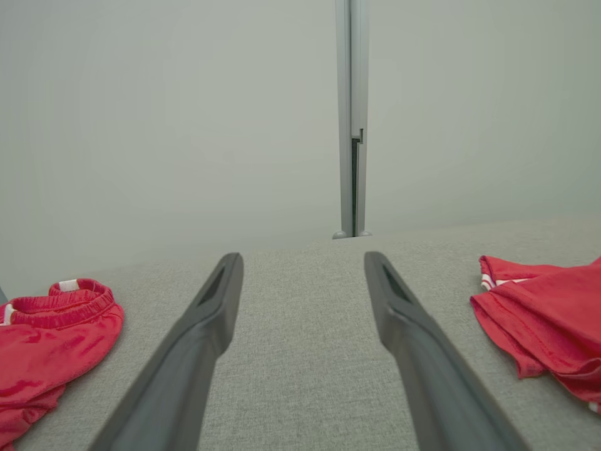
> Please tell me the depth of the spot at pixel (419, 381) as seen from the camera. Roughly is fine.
64 mm
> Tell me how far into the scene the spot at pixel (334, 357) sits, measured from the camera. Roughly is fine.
259 mm
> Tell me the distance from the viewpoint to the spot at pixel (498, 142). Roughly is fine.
768 mm
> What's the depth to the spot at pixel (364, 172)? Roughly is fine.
787 mm
